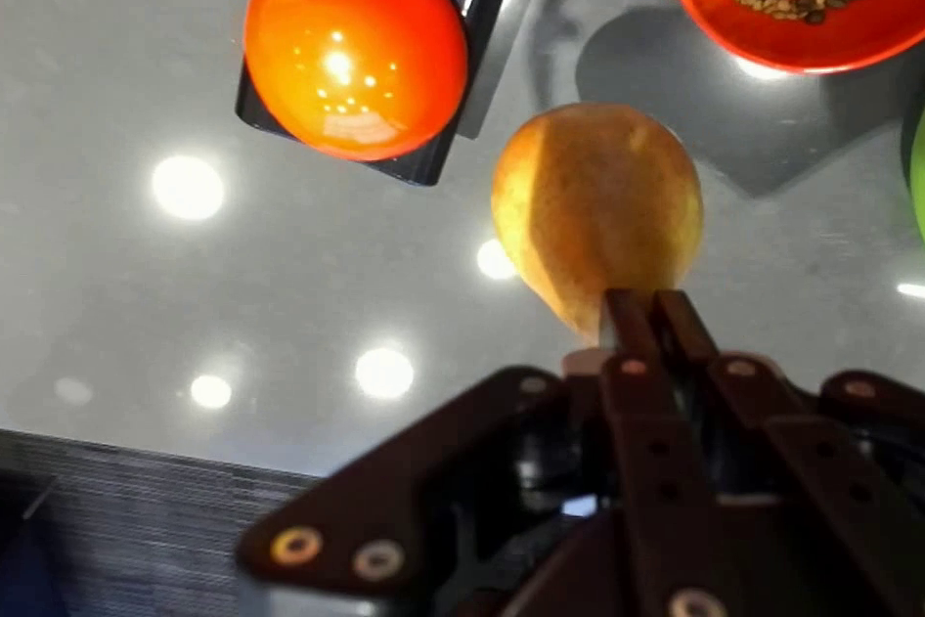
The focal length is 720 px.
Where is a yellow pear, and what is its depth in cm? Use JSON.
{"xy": [595, 199], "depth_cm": 18.1}
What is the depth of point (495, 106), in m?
0.39
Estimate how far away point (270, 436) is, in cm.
55.2
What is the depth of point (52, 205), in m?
0.45
